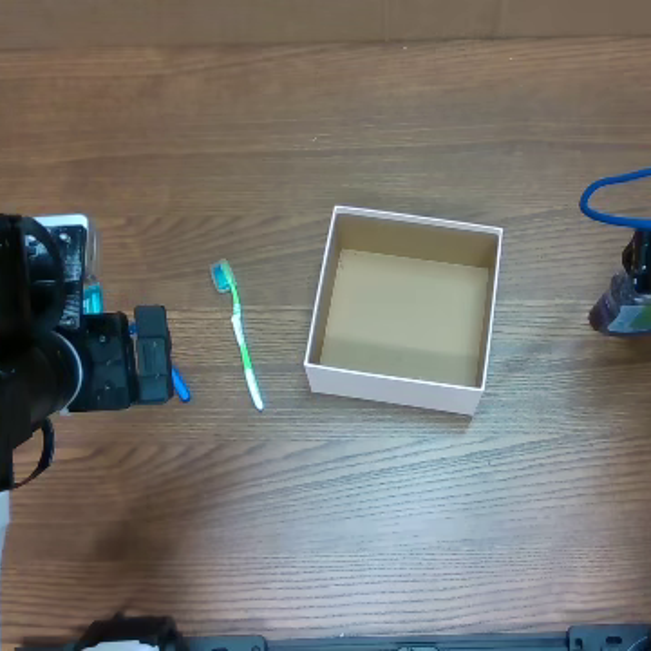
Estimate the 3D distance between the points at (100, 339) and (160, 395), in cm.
5.6
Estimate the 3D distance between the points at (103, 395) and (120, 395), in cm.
1.1
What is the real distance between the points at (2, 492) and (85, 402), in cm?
14.9
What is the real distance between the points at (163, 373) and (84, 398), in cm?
5.4
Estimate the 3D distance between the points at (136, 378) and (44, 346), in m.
0.08
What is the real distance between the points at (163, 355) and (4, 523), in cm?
18.0
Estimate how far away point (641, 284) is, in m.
0.76
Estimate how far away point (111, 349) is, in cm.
54.1
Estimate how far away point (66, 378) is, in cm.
50.0
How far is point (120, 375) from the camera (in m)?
0.54
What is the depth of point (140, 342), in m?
0.56
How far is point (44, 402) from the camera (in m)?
0.47
